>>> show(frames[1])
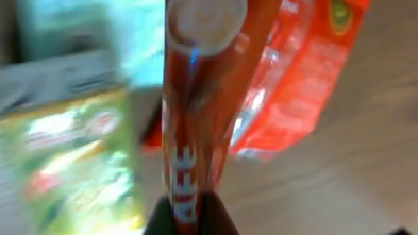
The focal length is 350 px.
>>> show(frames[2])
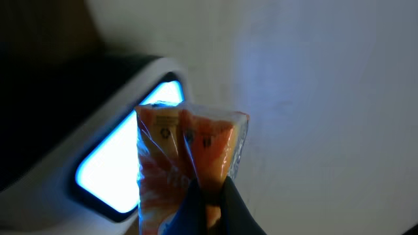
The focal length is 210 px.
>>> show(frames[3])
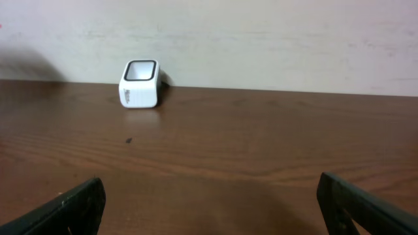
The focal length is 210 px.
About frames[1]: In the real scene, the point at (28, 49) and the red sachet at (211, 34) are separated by 13 cm, point to point.
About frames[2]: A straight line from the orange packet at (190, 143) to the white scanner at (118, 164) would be 6 cm long.
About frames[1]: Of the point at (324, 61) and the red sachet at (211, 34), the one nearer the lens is the red sachet at (211, 34).
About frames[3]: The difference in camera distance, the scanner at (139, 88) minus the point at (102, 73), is -16 cm.
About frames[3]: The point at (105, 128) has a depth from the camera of 44 cm.
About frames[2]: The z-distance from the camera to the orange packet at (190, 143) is 8 cm.
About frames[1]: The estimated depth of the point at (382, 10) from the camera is 28 cm.
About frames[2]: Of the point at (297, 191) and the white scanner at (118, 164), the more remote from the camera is the point at (297, 191).
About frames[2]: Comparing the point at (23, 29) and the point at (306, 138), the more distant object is the point at (306, 138).
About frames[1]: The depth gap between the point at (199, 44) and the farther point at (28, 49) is 9 cm.
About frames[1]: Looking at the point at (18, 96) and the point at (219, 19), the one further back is the point at (18, 96).
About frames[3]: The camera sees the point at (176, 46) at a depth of 57 cm.
